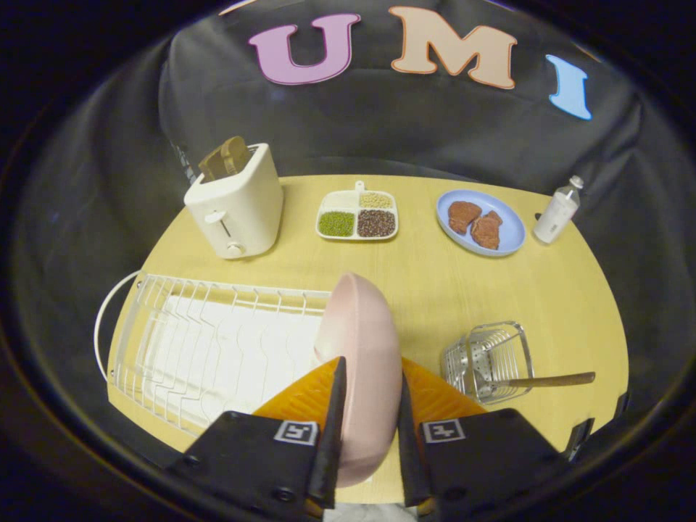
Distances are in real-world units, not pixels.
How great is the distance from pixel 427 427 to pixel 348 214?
0.44m

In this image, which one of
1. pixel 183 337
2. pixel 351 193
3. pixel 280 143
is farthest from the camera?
pixel 280 143

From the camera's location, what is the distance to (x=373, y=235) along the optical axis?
1.358ft

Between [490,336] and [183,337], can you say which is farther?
[183,337]

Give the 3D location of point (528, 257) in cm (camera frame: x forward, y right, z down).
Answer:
(37.9, 36.1, -1.2)

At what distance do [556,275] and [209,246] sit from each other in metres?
0.73

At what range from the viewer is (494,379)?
0.789 feet

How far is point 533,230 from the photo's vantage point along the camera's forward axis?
1.358 feet

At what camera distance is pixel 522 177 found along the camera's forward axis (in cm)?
55.7

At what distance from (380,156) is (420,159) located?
0.12 m

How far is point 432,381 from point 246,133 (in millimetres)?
812

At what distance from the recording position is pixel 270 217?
41.0 cm

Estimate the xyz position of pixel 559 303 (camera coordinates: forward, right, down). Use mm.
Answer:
(306, 394, 88)

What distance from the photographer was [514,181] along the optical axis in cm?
58.3

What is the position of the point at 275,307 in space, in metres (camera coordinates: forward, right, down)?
(0.337, -0.109, 0.077)

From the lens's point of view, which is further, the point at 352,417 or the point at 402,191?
the point at 402,191

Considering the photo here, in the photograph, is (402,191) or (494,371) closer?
(494,371)

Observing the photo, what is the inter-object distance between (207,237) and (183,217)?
0.30 m

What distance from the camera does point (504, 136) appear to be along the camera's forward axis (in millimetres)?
480

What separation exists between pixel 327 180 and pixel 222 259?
1.105ft

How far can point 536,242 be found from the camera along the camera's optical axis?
15.90 inches

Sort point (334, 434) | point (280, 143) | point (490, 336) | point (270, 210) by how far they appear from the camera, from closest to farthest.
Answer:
point (334, 434) → point (490, 336) → point (270, 210) → point (280, 143)

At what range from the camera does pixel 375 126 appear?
0.57 metres
